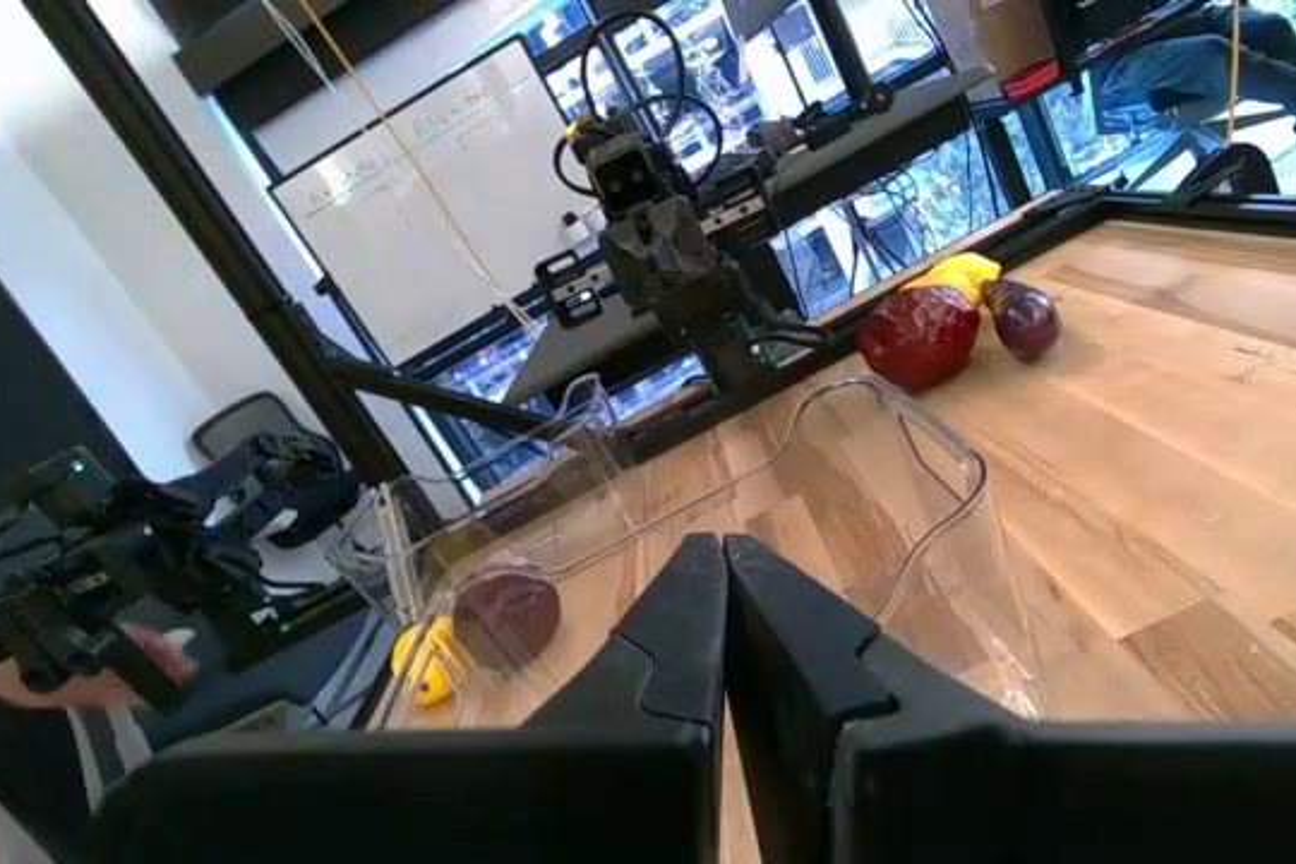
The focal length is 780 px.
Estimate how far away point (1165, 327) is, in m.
0.49
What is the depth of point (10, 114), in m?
3.08
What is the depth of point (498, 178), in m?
3.21
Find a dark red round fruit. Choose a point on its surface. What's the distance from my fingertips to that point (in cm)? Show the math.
Where the fingertips would meet: pixel (734, 570), depth ≈ 10.9 cm
Dark red round fruit: pixel (507, 613), depth ≈ 52.3 cm
Forward = object depth - fingertip depth = 52.3 - 10.9 = 41.4 cm
Right of the fingertips ≈ -11.2 cm
Down from the fingertips ≈ 10.0 cm
Total distance = sqrt(forward^2 + right^2 + down^2) = sqrt(41.4^2 + (-11.2)^2 + 10.0^2) = 44.0 cm
